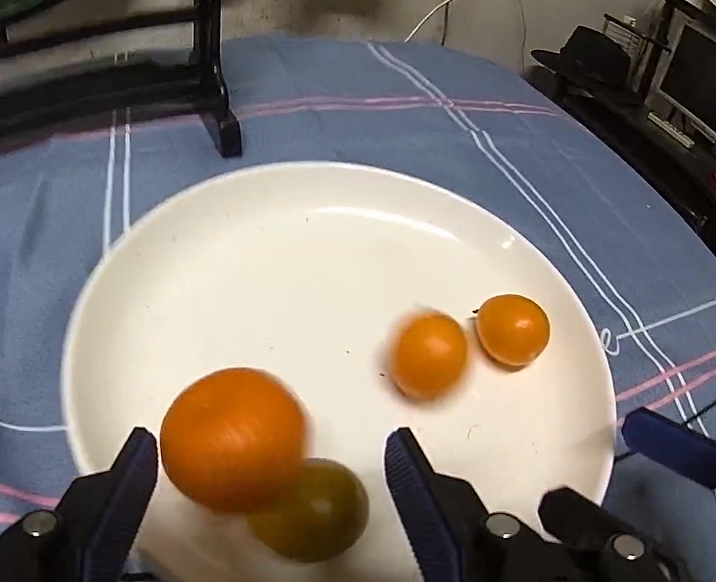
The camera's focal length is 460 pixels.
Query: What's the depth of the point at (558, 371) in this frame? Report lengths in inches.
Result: 8.8 inches
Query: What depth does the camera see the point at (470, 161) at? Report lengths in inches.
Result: 14.3 inches
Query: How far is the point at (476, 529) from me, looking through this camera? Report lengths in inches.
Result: 3.1 inches
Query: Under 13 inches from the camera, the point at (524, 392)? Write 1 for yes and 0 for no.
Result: 1
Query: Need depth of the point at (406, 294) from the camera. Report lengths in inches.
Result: 9.8 inches
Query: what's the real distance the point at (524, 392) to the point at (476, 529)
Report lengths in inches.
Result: 6.1 inches
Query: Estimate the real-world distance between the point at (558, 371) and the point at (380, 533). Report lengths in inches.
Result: 5.0 inches
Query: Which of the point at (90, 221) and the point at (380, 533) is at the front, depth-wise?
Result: the point at (380, 533)
